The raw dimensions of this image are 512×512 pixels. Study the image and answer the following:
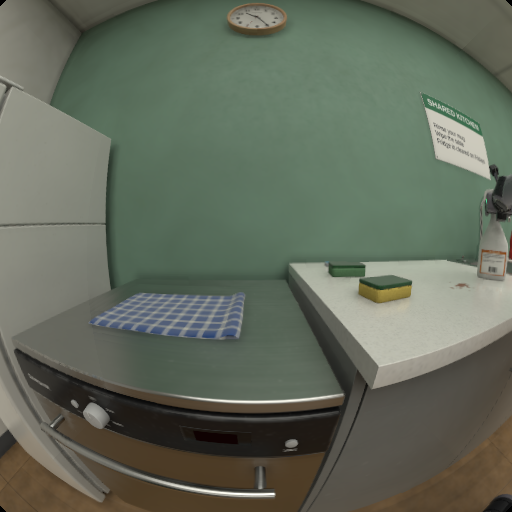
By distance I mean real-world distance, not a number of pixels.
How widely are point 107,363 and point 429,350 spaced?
1.349 feet

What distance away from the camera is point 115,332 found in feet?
1.085

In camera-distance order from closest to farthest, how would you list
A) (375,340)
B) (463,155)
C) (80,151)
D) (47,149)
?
1. (375,340)
2. (47,149)
3. (80,151)
4. (463,155)

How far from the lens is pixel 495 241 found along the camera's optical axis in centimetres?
33.7

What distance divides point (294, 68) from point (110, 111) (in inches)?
34.17

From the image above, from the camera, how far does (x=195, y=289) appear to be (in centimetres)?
65.3

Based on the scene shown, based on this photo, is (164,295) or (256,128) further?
(256,128)

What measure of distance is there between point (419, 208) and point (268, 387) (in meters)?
0.947

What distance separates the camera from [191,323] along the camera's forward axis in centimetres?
39.4

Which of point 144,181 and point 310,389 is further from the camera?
point 144,181

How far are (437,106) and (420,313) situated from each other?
1.222 m

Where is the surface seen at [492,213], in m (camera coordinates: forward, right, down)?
(0.325, 0.654, -0.118)

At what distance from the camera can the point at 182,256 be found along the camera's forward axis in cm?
77.5

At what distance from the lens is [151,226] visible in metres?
0.762

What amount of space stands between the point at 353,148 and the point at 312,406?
2.798ft

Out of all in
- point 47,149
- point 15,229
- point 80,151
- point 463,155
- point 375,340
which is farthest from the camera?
point 463,155

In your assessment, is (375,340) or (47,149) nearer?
(375,340)

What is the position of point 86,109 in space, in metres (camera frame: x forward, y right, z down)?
(0.687, -0.886, -0.766)

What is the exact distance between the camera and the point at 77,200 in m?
0.542

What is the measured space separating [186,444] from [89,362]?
0.600 feet

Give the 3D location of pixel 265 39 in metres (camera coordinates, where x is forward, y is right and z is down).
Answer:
(0.648, 0.045, -1.021)

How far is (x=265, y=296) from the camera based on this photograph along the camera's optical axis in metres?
0.584

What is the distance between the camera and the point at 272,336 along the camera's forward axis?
1.162 ft
